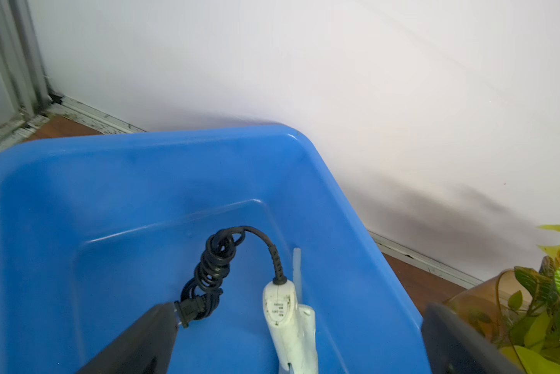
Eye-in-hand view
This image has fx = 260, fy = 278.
Prompt: Forward gap along the gripper's axis between gripper tips and the white glue gun @ (290, 317)? Measure in centimetres.
Response: 9

Prompt: on the wrist cam picture how far up or down is the white glue gun @ (290, 317) from where the fingers aim
Measure in centimetres.
Response: 14 down

